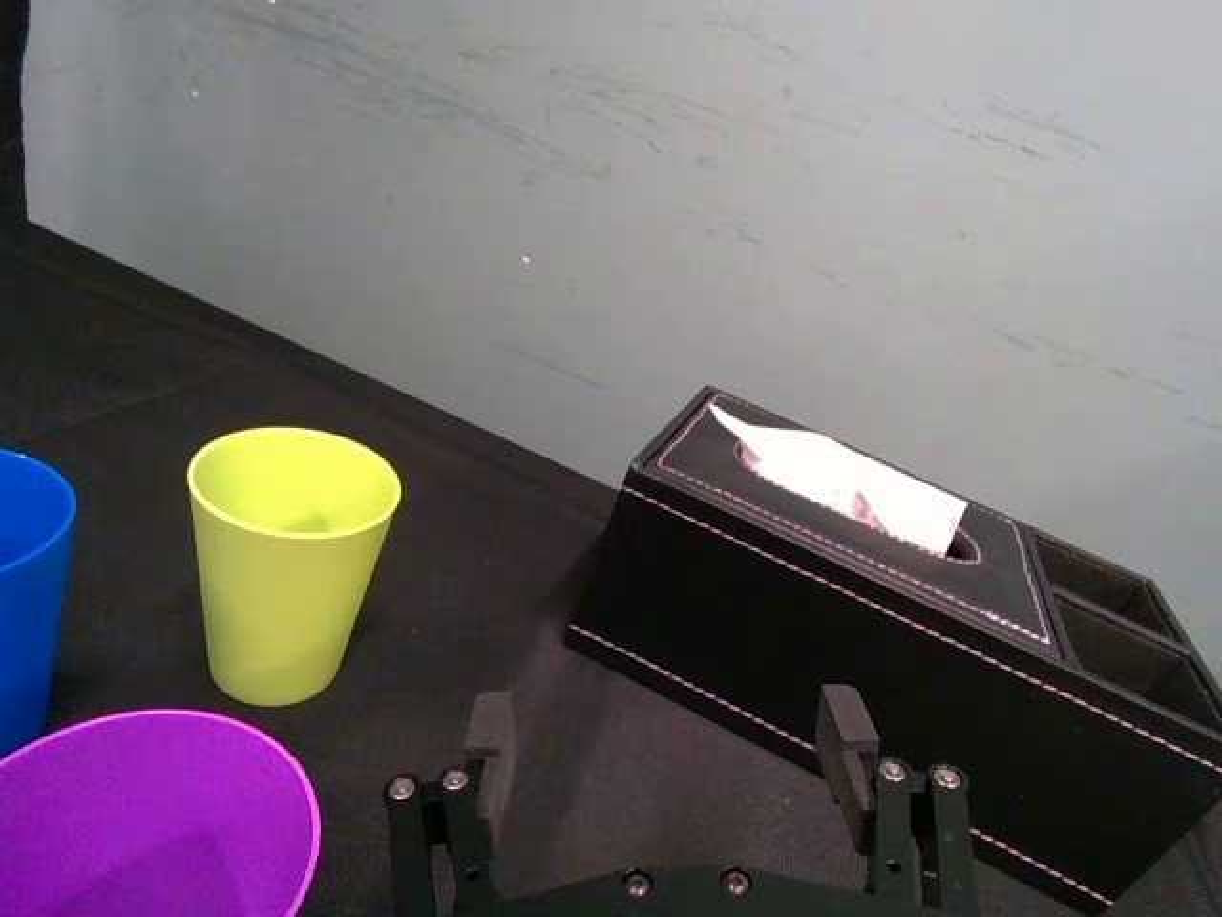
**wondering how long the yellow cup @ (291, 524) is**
At full length, the yellow cup @ (291, 524) measures close to 9.4 centimetres.

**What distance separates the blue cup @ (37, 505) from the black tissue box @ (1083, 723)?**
The estimated distance from the black tissue box @ (1083, 723) to the blue cup @ (37, 505) is 34.3 centimetres.

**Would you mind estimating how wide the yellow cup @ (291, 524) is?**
The real-world width of the yellow cup @ (291, 524) is close to 5.4 centimetres.

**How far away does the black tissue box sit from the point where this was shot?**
The distance between the camera and the black tissue box comes out to 26.4 centimetres.

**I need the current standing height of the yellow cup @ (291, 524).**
The yellow cup @ (291, 524) stands 8.3 centimetres high.

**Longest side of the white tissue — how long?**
The span of the white tissue along its longest direction is 10.4 centimetres.

